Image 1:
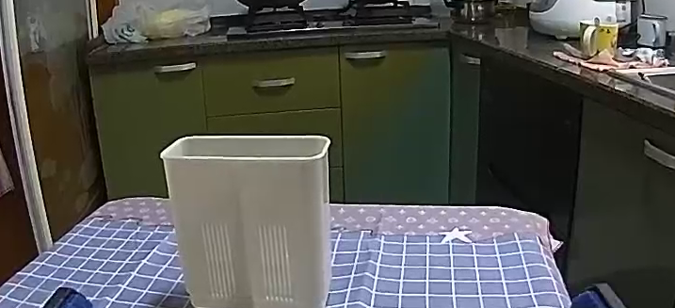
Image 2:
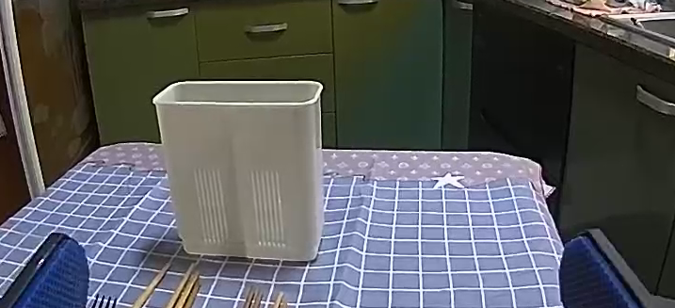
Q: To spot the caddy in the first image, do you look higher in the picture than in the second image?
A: No
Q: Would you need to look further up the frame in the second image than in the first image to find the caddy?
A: Yes
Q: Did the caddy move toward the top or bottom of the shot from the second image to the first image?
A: Bottom
